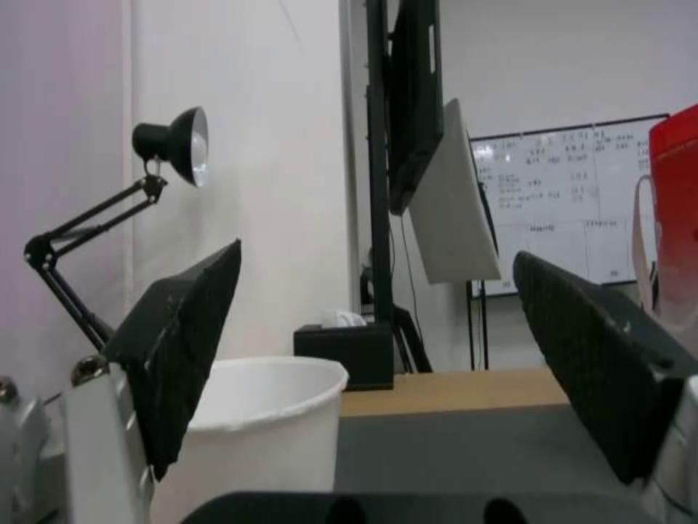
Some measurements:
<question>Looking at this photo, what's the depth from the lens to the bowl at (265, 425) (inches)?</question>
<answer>10.2 in.</answer>
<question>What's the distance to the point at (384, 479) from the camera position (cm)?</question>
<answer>37.4 cm.</answer>
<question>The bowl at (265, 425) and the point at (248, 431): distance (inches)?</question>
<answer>0.5 in.</answer>
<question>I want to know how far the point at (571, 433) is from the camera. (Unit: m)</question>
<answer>0.450 m.</answer>
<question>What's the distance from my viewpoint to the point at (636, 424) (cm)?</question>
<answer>7.9 cm.</answer>
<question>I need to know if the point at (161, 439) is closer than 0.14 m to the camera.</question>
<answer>Yep.</answer>
